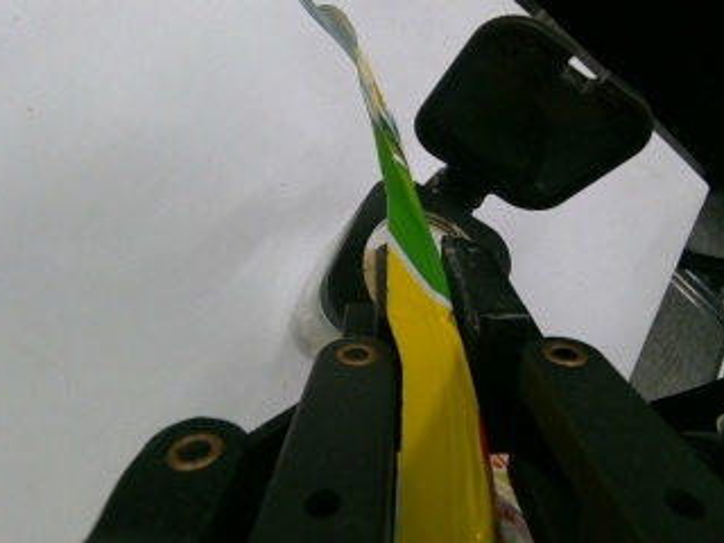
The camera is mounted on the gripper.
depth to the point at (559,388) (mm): 66
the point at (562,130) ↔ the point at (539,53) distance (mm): 32
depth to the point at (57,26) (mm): 270
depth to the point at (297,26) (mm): 321
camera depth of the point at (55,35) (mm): 268
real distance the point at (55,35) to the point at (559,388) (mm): 314
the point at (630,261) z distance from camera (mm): 357
